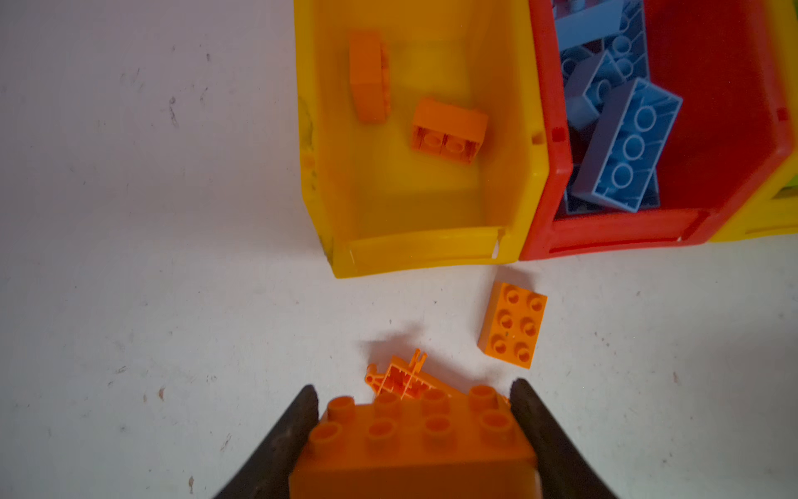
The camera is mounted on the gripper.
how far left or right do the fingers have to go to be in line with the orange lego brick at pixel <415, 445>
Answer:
0.4 cm to the right
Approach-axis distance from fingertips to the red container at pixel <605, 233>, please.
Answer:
about 9.5 cm
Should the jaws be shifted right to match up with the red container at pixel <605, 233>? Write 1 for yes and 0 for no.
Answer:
1
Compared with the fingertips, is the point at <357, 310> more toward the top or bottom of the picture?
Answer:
top
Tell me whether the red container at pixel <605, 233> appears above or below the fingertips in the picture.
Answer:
above
